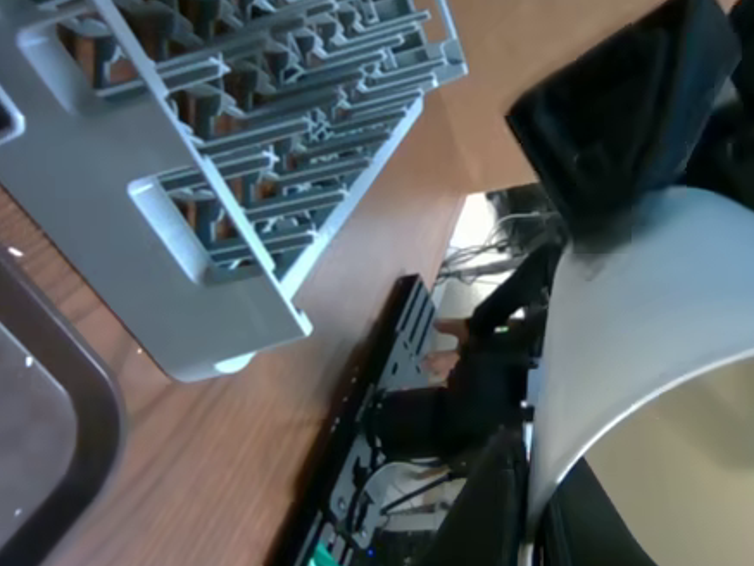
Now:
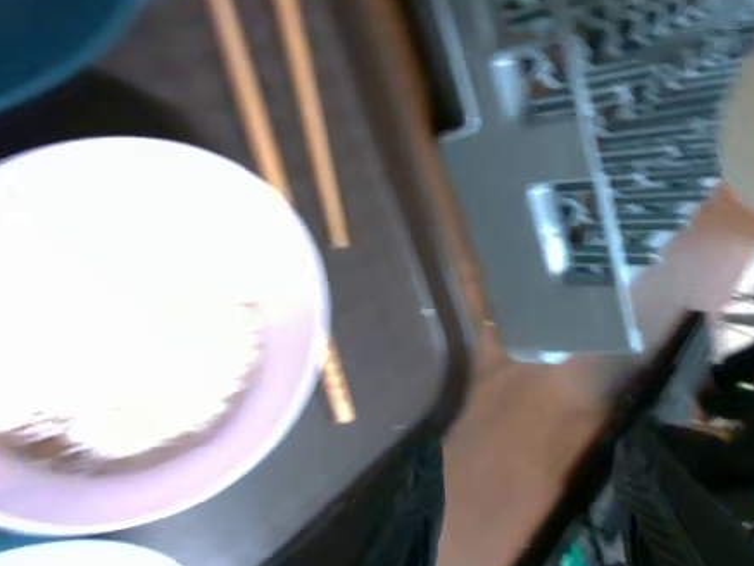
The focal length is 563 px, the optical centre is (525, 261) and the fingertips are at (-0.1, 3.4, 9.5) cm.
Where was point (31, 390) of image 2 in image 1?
out of view
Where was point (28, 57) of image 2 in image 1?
out of view
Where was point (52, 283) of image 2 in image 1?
out of view
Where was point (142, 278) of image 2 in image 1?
out of view
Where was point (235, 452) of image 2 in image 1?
out of view
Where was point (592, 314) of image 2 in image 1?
[248, 310]
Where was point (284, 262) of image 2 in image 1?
out of view
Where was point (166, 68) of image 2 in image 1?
out of view
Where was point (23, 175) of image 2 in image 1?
out of view
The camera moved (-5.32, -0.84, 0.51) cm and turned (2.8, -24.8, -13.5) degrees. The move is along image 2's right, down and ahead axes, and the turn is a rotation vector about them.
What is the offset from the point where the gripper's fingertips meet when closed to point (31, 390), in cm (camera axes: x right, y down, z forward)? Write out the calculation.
Same point in image 1: out of view, so can't triangulate
Depth by eye ≈ 17.5 cm
Right of the camera ≈ -15.6 cm
Down from the camera ≈ 4.1 cm
From the fingertips = (right, down, depth) - fingertips = (-15.6, 4.1, 17.5) - (-0.1, 3.4, 9.5) = (-15.5, 0.7, 8.0) cm
Would closing now pinch that exact spot? no
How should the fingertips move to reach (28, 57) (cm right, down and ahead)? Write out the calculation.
Same point in image 1: out of view, so can't triangulate
Depth by eye ≈ 15.4 cm
Right of the camera ≈ -13.8 cm
Down from the camera ≈ -5.6 cm
From the fingertips = (right, down, depth) - fingertips = (-13.8, -5.6, 15.4) - (-0.1, 3.4, 9.5) = (-13.7, -9.0, 5.9) cm
Would closing now pinch that exact spot? no
